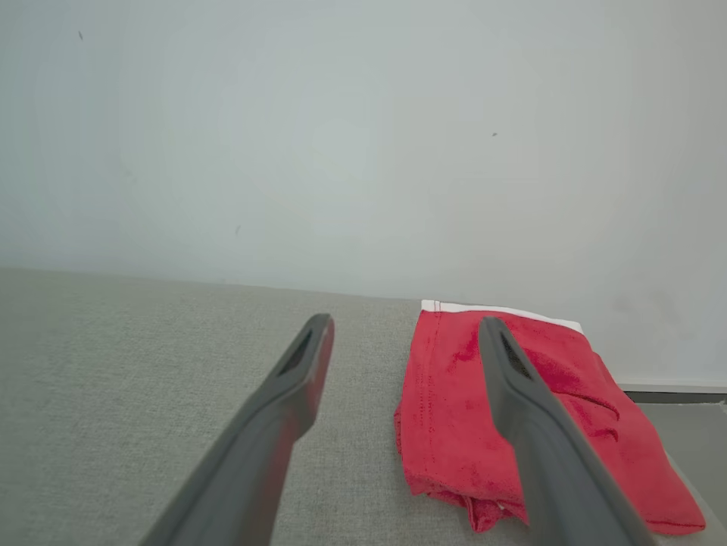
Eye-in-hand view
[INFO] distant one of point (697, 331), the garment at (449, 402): point (697, 331)
